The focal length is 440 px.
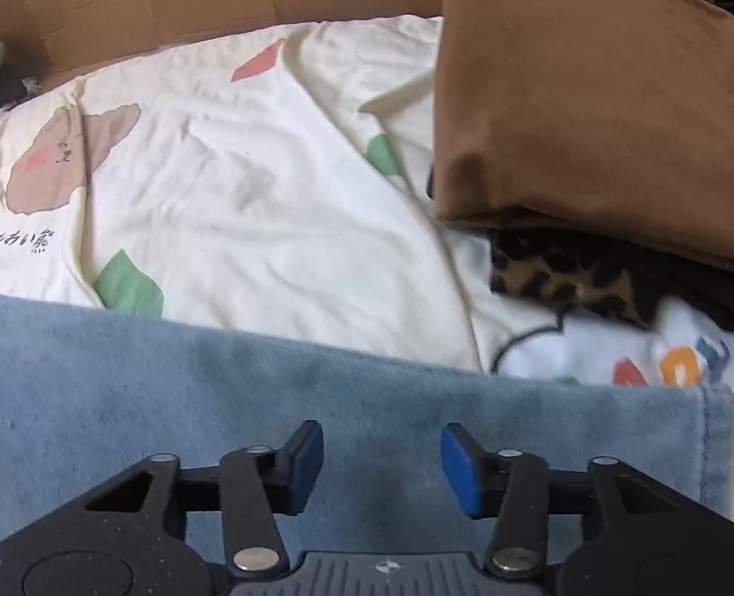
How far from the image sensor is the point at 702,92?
17.6 centimetres

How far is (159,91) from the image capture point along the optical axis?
391mm

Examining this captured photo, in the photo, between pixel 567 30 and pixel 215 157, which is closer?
pixel 567 30

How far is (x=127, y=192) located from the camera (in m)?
0.300

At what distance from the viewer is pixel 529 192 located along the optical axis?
0.579 ft

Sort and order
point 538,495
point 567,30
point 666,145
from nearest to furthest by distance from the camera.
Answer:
point 538,495 < point 666,145 < point 567,30

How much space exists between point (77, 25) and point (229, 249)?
24.20 inches

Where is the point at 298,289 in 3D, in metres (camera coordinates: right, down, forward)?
(-0.037, -0.005, 0.232)

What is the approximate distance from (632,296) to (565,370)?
5.1cm

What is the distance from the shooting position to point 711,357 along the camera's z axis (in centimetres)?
17.6

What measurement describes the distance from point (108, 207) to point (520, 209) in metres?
0.295

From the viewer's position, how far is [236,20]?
45.7 centimetres

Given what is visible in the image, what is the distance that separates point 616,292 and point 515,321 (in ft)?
0.178

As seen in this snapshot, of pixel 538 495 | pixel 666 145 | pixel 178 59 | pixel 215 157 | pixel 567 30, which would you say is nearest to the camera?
pixel 538 495

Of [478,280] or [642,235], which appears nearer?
[642,235]

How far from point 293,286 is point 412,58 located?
0.252m

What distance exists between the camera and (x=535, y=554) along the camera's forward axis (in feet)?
0.171

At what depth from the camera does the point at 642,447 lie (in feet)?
0.540

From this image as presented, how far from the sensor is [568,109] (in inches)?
6.97

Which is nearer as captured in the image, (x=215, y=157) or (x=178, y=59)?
(x=215, y=157)

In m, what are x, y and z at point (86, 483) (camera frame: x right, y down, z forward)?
(-0.149, 0.094, 0.178)

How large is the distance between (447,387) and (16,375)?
0.265 metres

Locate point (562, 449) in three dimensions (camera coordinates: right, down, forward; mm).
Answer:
(88, 68, 172)
